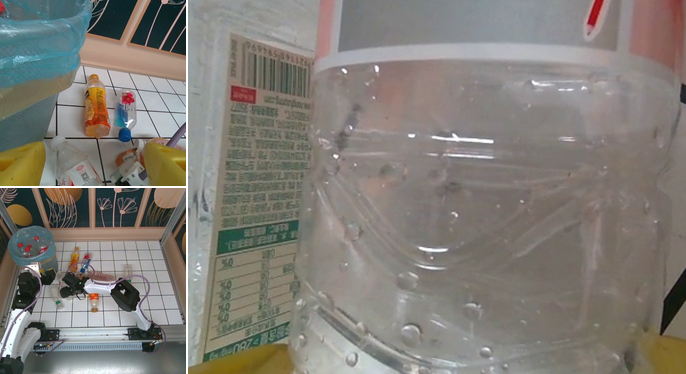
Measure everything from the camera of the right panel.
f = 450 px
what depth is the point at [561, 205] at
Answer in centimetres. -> 8.2 centimetres
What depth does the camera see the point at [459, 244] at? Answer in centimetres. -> 8.2 centimetres
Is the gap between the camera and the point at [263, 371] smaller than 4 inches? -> yes
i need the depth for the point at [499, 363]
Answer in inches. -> 3.2 inches
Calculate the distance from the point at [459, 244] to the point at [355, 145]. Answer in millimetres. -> 28 millimetres
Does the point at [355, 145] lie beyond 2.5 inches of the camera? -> yes
